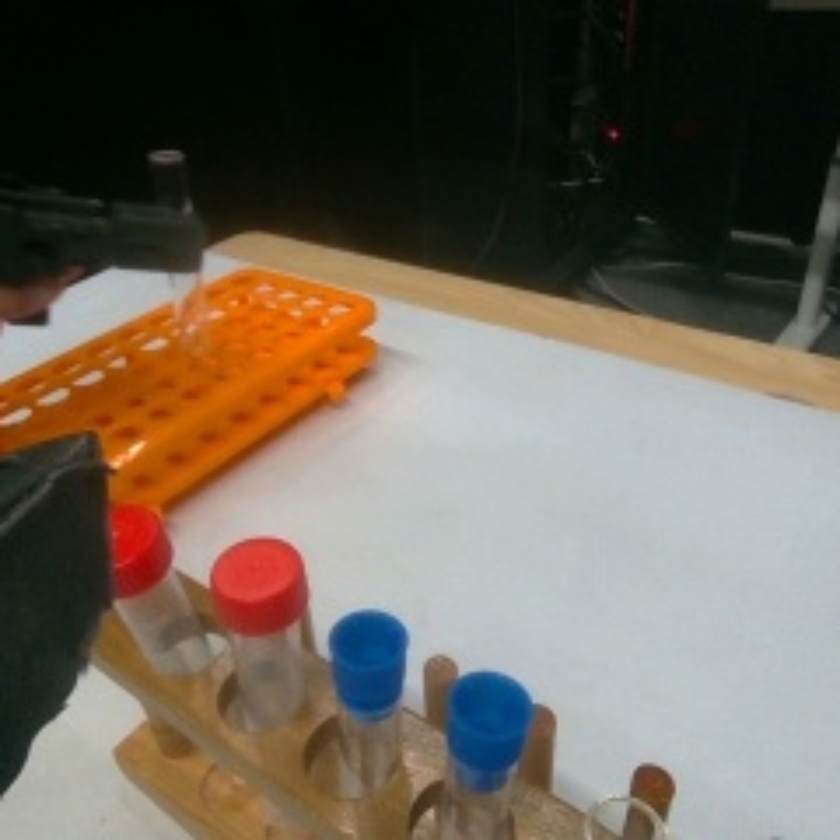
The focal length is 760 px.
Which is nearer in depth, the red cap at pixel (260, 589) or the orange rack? the red cap
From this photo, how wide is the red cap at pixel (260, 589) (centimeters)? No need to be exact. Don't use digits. two centimetres
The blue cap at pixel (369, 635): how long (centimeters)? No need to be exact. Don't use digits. two centimetres
